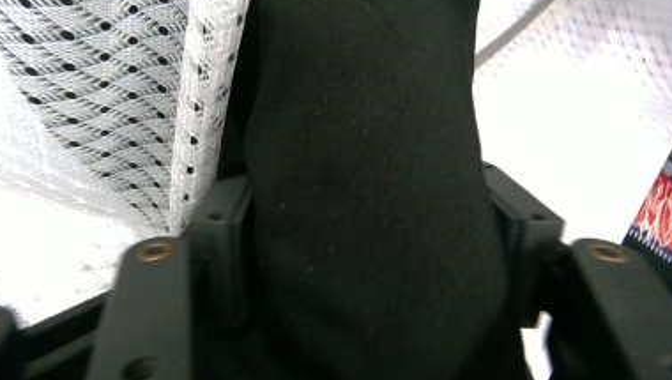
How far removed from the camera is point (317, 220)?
0.07m

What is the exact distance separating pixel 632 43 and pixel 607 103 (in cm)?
3.8

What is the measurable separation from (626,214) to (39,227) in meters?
0.24

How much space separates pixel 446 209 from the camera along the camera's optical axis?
7.0 centimetres

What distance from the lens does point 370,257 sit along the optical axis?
0.07 meters

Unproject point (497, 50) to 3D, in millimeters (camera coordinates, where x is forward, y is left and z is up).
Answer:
(187, -79, 69)

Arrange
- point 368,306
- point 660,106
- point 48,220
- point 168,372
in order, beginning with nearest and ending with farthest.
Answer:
point 168,372 < point 368,306 < point 48,220 < point 660,106

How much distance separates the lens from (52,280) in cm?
12.6

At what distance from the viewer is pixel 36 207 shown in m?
0.13

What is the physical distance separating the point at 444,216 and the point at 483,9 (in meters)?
0.16

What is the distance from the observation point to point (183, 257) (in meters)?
0.07

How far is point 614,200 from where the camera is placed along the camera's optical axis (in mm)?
174

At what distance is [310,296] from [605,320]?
46mm

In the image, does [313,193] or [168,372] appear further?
[313,193]

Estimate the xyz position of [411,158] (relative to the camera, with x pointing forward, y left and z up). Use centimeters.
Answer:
(7.2, -1.4, 0.6)

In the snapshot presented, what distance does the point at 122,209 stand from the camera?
127 mm

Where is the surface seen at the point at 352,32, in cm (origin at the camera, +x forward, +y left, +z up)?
(7.3, -0.3, 3.0)

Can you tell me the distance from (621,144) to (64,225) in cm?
23.7

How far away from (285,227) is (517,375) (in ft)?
0.17

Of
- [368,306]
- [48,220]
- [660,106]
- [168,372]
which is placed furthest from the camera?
[660,106]

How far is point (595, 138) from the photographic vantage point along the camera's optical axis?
18.1cm

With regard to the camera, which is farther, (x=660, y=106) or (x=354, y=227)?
(x=660, y=106)

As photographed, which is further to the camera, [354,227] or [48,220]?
[48,220]
